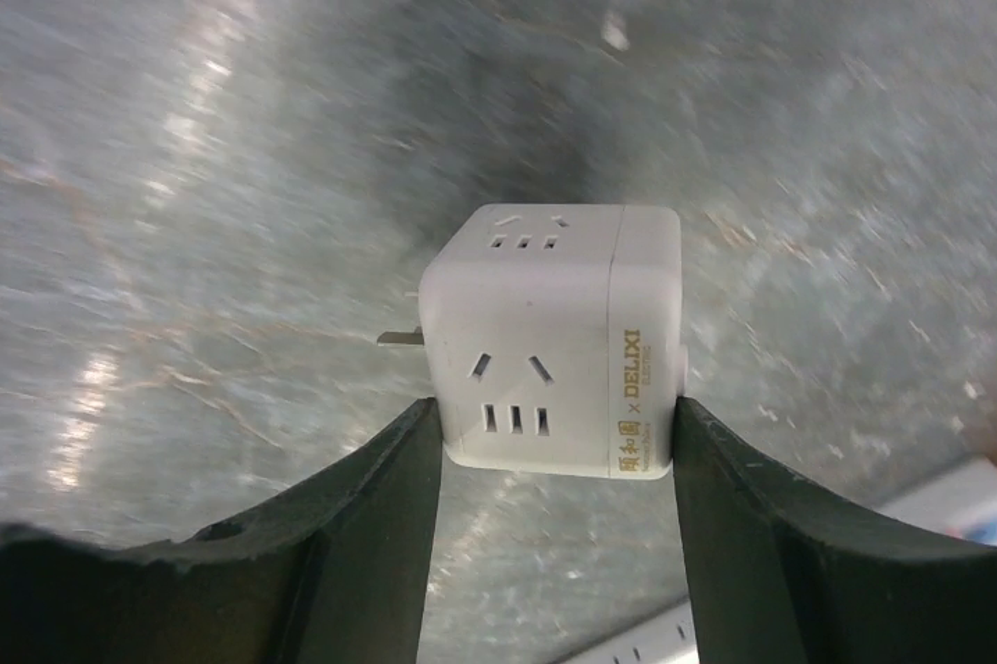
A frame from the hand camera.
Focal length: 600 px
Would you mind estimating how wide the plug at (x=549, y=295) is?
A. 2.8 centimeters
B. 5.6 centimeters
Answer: B
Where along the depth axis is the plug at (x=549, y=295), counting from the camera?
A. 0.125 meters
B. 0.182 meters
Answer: A
